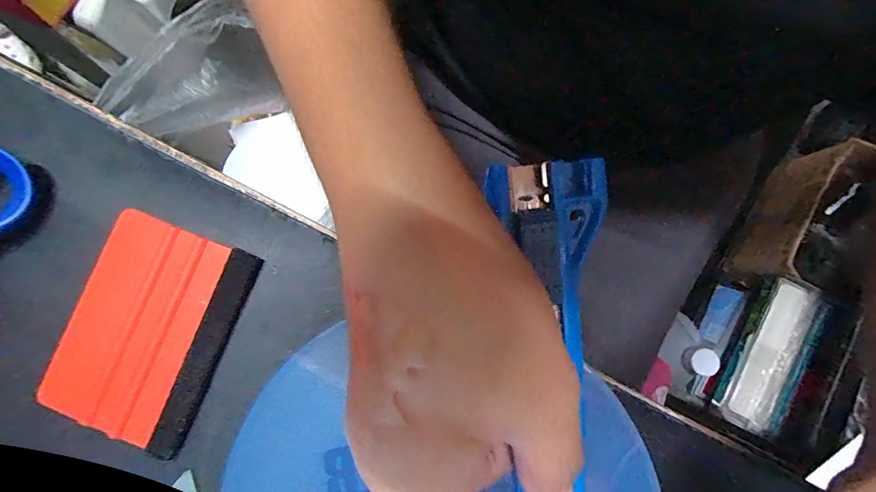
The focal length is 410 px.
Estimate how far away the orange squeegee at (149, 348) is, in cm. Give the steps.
Endpoints: (192, 232), (103, 434)
True size ≈ 10.4 cm
Size in pixels = √((192 - 103)² + (434 - 232)²) = 221 px
Distance = focal length × true size / size in pixels = 410 × 10.4 / 221 = 19.3 cm
